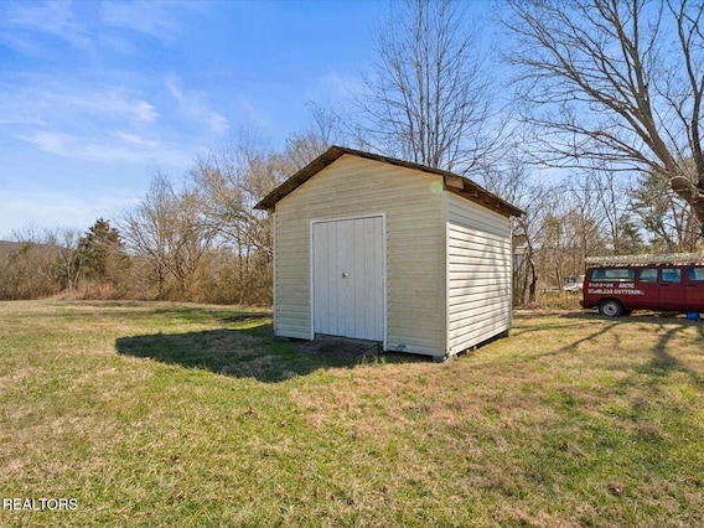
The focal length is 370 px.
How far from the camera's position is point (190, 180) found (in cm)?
1790

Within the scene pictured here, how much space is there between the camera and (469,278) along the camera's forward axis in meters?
6.23

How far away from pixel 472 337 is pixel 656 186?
40.3 ft

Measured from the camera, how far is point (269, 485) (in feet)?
7.70

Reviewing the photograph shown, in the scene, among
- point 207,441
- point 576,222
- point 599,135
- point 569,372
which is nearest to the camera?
point 207,441

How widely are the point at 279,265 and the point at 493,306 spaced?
4.41 m

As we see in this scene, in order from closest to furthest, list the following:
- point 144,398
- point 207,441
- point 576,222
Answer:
point 207,441 → point 144,398 → point 576,222

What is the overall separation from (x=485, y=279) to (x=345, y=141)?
417 inches

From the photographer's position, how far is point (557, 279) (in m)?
19.9

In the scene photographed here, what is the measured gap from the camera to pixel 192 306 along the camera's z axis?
49.7 ft

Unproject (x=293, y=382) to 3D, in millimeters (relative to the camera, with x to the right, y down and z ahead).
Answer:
(-714, 1450, 4523)

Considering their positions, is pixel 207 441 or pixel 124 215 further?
pixel 124 215

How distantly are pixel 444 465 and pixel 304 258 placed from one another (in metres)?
4.98

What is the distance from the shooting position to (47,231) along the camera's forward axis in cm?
2133

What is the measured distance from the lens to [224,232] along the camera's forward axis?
16354 mm

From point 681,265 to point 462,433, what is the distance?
34.0 feet

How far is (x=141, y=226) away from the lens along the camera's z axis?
19859mm

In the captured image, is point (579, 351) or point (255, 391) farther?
point (579, 351)

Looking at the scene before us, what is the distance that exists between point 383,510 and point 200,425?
190 cm

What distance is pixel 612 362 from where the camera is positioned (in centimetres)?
536

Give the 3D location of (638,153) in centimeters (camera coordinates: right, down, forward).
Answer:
(919, -355, 1148)

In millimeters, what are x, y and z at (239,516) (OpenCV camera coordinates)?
(-616, 1392, 2046)

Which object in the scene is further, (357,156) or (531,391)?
(357,156)
